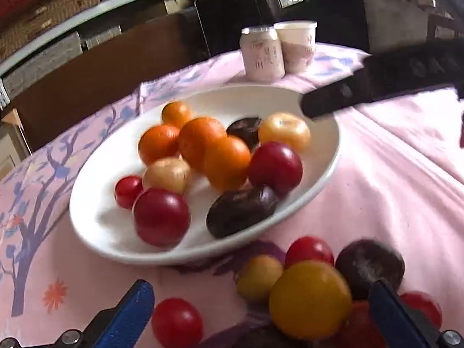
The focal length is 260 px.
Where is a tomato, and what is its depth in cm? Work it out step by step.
Position in the image: (307, 247)
Endpoints: (286, 252), (331, 249)
Size in pixels = √((331 - 286)² + (252 - 249)²) = 45 px
Actual size ≈ 2.6 cm
Distance = focal length · actual size / size in pixels = 260 · 2.6 / 45 = 15.0 cm
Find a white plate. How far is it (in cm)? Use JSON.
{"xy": [101, 223], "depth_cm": 19.3}
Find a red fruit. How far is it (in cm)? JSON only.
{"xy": [175, 320], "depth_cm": 12.3}
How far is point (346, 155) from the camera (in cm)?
22.9
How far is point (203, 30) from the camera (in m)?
0.856
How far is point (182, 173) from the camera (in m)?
0.192
